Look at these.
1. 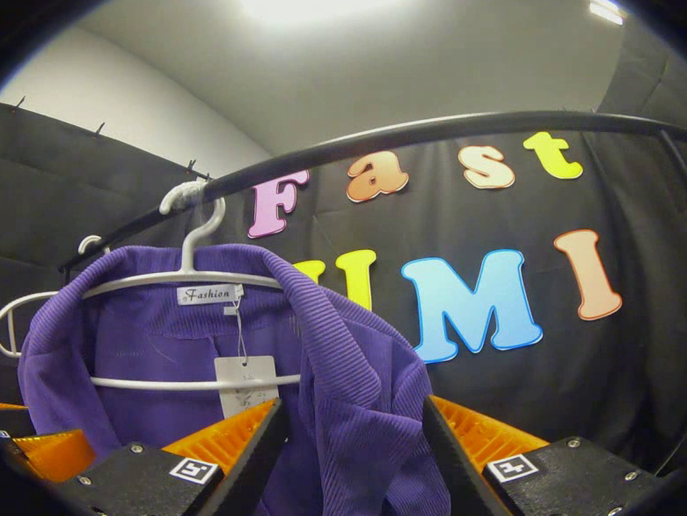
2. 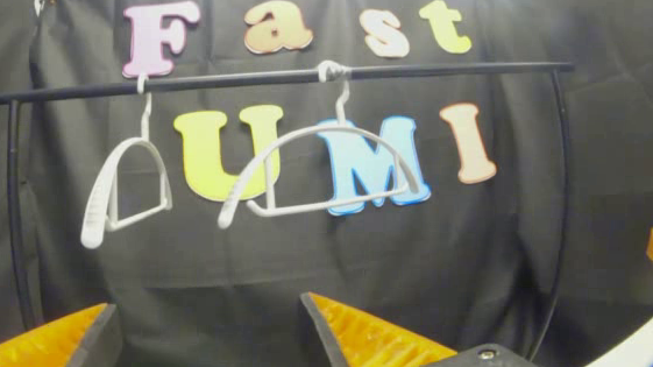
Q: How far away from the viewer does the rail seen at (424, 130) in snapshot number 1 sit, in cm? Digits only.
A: 15.8
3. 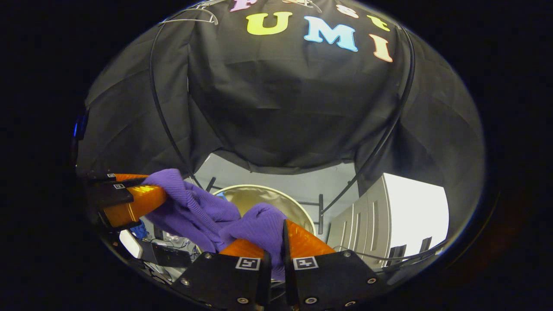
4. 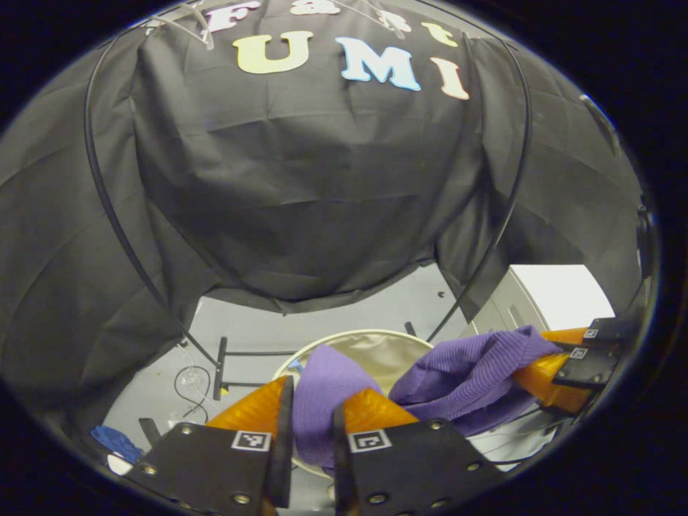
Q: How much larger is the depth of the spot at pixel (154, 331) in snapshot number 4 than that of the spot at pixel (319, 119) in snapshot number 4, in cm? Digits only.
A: 19.1
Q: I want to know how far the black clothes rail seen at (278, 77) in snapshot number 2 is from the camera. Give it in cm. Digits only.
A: 44.6
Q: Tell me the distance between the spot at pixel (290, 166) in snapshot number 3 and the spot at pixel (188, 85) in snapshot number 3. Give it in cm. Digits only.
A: 107.2
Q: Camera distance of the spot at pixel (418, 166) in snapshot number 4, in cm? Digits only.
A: 70.8
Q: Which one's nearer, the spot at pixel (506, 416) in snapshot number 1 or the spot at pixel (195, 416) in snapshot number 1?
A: spot at pixel (195, 416) in snapshot number 1
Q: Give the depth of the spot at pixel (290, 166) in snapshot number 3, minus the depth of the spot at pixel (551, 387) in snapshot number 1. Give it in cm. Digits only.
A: 57.7
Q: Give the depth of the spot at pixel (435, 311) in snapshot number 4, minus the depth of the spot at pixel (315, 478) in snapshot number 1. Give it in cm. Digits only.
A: 90.1
